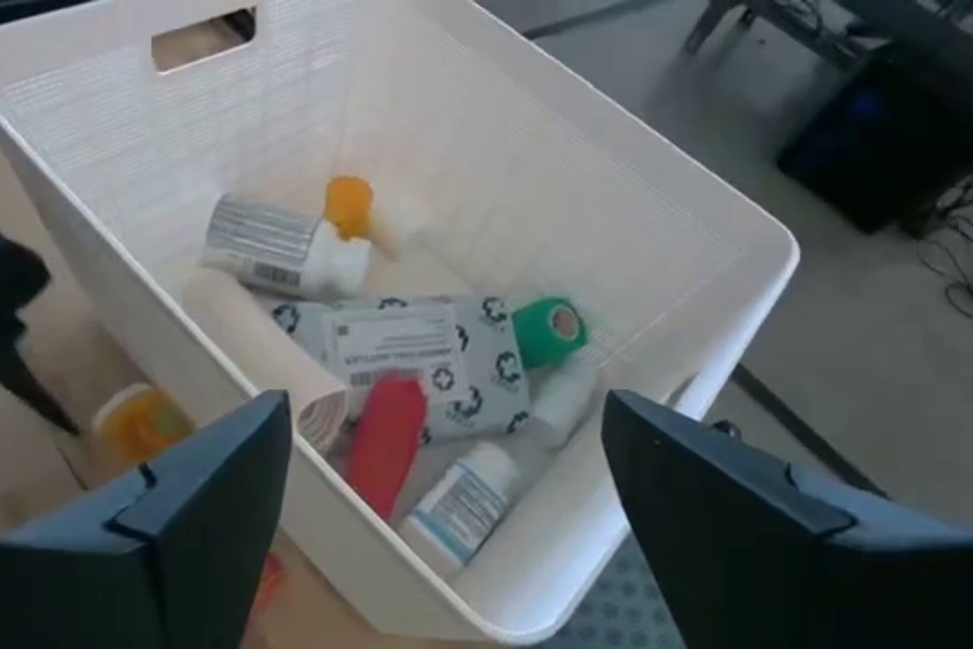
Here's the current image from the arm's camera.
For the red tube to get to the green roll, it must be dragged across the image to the right.
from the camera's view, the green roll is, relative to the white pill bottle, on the right.
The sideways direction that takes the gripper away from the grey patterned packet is right.
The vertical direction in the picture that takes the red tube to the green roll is up.
